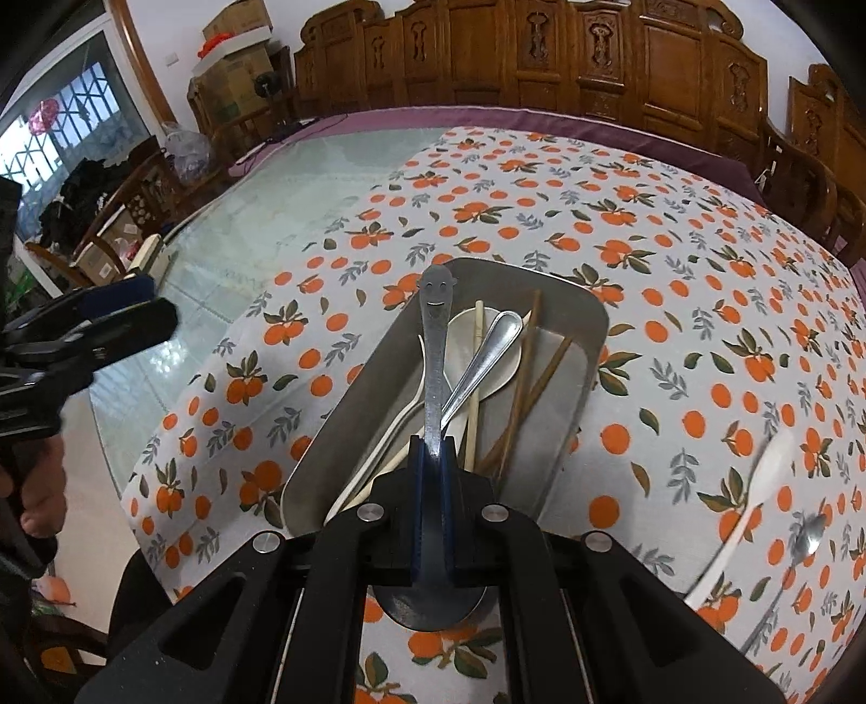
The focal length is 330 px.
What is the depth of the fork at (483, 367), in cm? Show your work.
True size ≈ 7.4 cm
Edge pixels: (455, 415), (515, 313)
Apparent size = √((515 − 455)² + (415 − 313)²) = 118 px
Depth = focal length × true size ÷ apparent size = 330 × 7.4 ÷ 118 = 20.7 cm
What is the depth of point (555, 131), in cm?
71.8
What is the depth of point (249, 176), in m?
0.655
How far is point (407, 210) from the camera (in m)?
0.373
